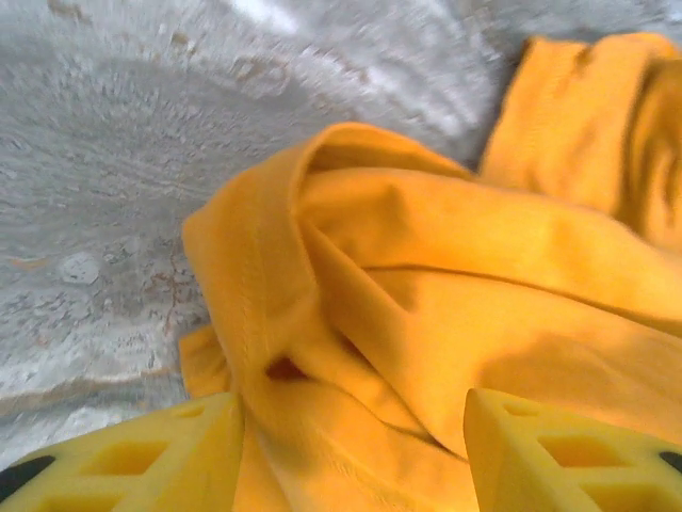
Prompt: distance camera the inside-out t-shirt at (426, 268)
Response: 13.1 centimetres

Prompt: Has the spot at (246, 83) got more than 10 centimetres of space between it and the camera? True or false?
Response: true

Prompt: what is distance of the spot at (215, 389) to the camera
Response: 13.5 centimetres

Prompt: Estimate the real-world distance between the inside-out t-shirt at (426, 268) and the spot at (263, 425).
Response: 6.6 centimetres

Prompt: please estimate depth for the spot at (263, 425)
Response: 10.7 centimetres

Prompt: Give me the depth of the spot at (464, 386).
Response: 12.5 centimetres

